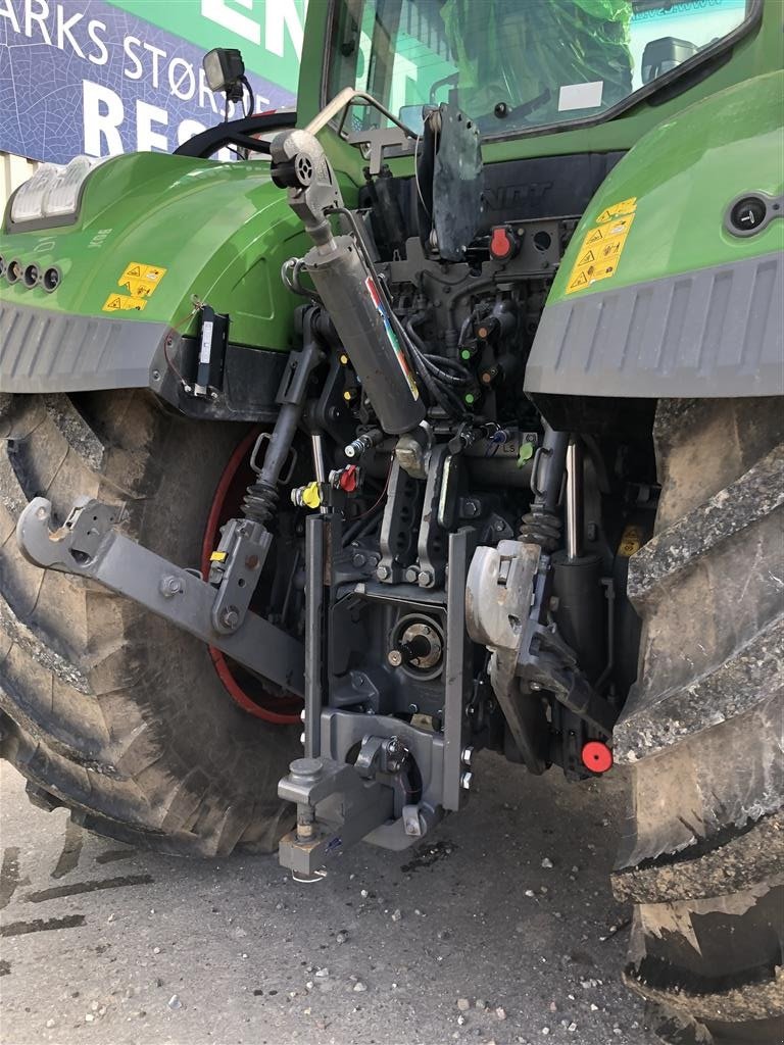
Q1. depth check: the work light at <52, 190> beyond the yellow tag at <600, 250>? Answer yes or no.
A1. Yes

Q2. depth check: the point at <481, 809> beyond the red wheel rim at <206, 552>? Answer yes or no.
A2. Yes

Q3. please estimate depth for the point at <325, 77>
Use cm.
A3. 438.2 centimetres

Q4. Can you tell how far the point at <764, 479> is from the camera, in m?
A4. 2.684 metres

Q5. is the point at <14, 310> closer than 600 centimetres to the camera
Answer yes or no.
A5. Yes

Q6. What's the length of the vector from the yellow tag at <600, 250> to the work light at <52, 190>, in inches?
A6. 67.7 inches

